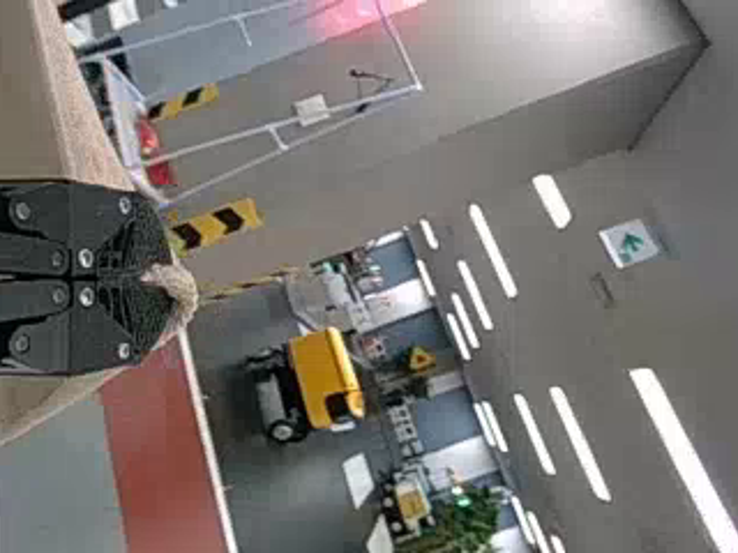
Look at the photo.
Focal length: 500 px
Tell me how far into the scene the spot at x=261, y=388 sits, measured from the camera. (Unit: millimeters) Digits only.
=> 4078
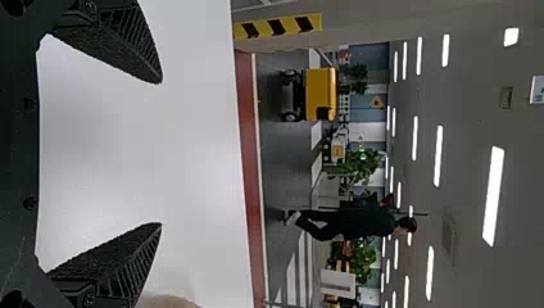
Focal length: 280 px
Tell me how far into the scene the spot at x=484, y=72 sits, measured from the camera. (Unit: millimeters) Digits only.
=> 3754
